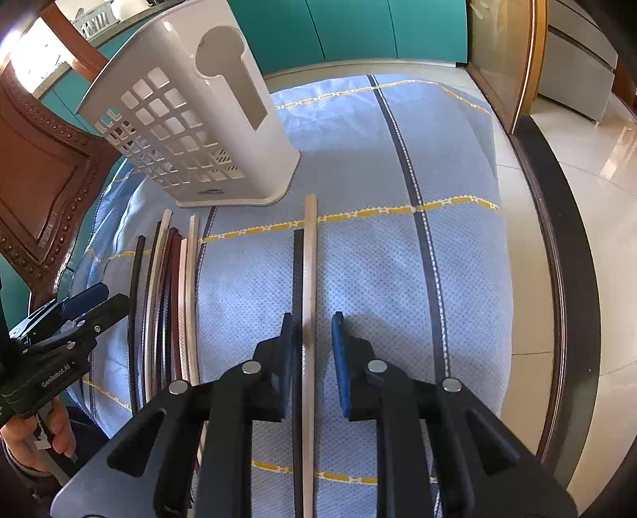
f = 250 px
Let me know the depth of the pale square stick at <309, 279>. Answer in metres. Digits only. 0.145
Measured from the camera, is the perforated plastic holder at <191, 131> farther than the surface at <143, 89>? yes
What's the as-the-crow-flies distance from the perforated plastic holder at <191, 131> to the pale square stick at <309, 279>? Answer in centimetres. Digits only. 11.9
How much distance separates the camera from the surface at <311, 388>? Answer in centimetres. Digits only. 11.8
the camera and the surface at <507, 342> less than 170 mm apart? yes
